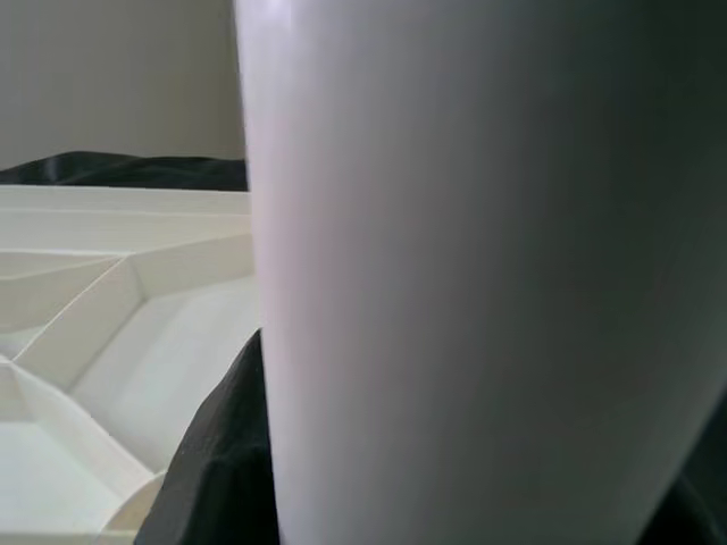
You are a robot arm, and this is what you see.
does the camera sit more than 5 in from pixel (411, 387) no
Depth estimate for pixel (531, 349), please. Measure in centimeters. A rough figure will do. approximately 5 cm
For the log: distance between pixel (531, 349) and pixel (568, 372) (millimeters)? approximately 6 mm
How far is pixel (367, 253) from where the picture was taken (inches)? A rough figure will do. approximately 2 in
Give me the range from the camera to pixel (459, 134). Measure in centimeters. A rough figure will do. approximately 4 cm
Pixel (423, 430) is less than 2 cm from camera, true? no
